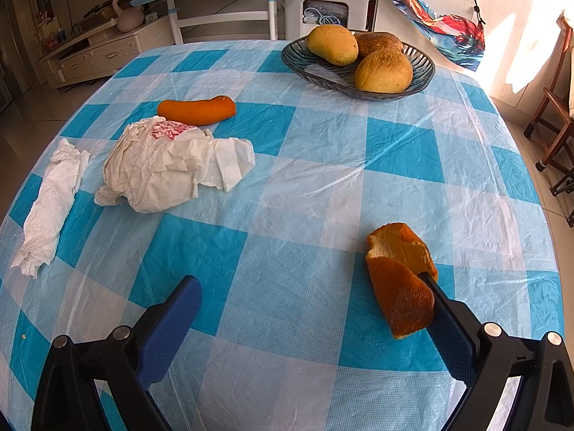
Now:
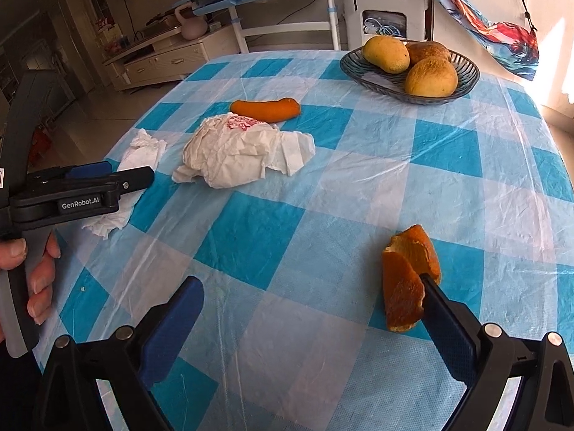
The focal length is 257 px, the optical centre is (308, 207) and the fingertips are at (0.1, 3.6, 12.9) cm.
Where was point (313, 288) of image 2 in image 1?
[269, 329]
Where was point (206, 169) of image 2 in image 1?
[129, 191]
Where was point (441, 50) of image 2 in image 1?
[394, 41]
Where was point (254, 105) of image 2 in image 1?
[184, 104]
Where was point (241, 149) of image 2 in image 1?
[168, 165]
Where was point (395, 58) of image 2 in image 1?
[343, 49]
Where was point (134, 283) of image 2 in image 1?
[72, 329]
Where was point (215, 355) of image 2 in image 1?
[175, 411]
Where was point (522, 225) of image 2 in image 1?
[489, 233]
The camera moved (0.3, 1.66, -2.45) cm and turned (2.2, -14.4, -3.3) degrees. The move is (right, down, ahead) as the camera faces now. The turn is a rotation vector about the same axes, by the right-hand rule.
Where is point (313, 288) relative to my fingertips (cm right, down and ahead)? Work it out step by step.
In image 1: (269, 329)
Lens distortion: too large to triangulate
Depth ~ 12.7 cm
Right of the camera = (x - centre x) * depth / focal length = (313 - 308) * 12.7 / 257 = 0.2 cm
Down from the camera = (y - centre y) * depth / focal length = (288 - 207) * 12.7 / 257 = 4.0 cm
Offset = (right, down, depth) - fingertips = (0.2, 4.0, 12.7) - (0.1, 3.6, 12.9) = (0.1, 0.4, -0.2) cm
Between the fingers? yes
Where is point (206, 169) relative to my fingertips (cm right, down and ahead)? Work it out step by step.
In image 1: (129, 191)
Lens distortion: large, but it has little effect on this depth
With the camera's turn undone = (129, 191) rotated by (-2.2, 14.4, 3.3) degrees = (213, 195)
Parallax in y = 195 - 169 = 26 px
Pixels from centre = 195 - 207 = -12 px
Depth = (focal length * move down - pixels from centre * move ahead) / parallax = (257 * 1.66 - (-12) * (-2.45)) / 26 = (426.62 - 29.4) / 26 = 397.22 / 26 = 15.3 cm
Right of the camera ~ -6.5 cm
Down from the camera ~ -2.4 cm
Offset = (right, down, depth) - fingertips = (-6.5, -2.4, 15.3) - (0.1, 3.6, 12.9) = (-6.6, -6.0, 2.4) cm
Between the fingers? no
